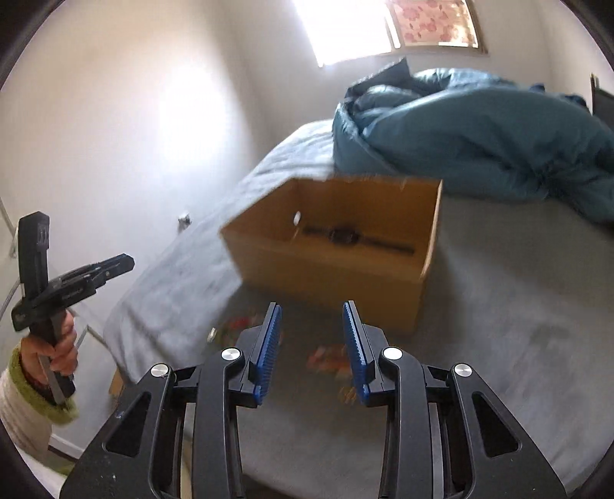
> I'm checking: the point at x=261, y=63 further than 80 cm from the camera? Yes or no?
Yes
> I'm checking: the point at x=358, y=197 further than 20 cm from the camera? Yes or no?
Yes
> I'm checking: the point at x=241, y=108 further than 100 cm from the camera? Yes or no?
Yes
